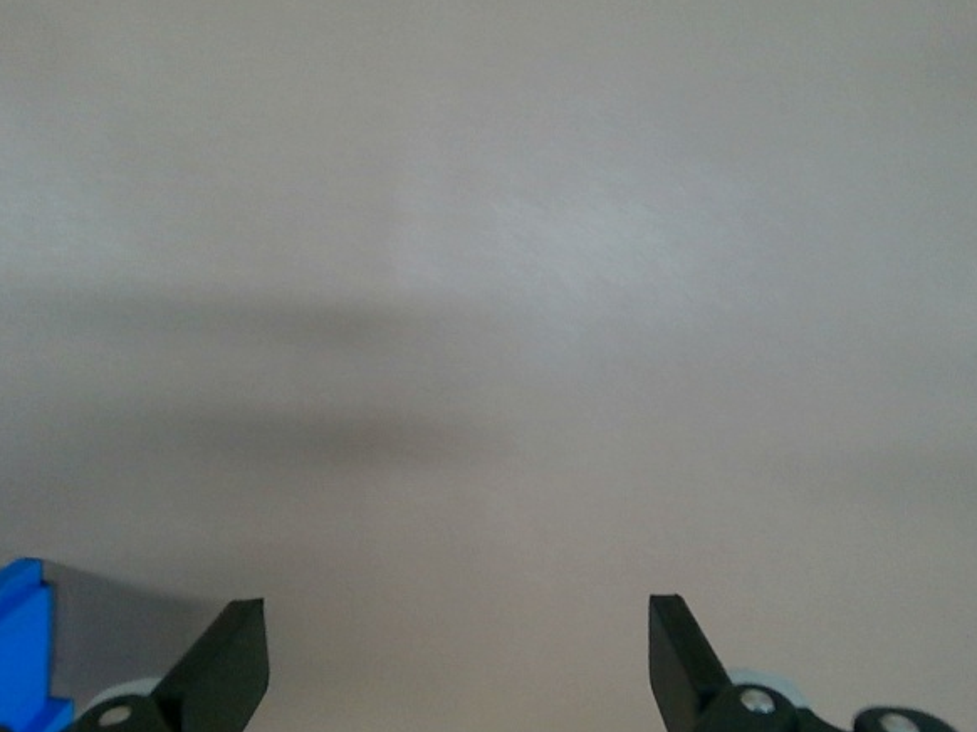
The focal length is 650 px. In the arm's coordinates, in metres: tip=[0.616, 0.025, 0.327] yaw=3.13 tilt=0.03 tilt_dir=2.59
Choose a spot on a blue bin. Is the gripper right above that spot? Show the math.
Blue bin: at (0, 637)
Going straight down, the gripper lands at: (469, 393)
Offset right in the image ≈ -0.321 m
Offset up in the image ≈ -0.155 m
Image right, in the arm's axes = (cos(yaw), sin(yaw)) = (cos(3.13), sin(3.13)) = (-1.000, 0.012)
Image up, in the arm's axes = (-sin(yaw), cos(yaw)) = (-0.012, -1.000)
Move = offset right × image right + offset up × image up = -0.321 × (-1.000, 0.012) + (-0.155) × (-0.012, -1.000) = (0.323, 0.151) m
Target = tip + move = (0.616, 0.025) + (0.323, 0.151) = (0.939, 0.176) m
Length of the move = √(0.323² + 0.151²) = 0.357 m
Lined up (within 0.02 m)? 0.357 ≥ 0.02, so no
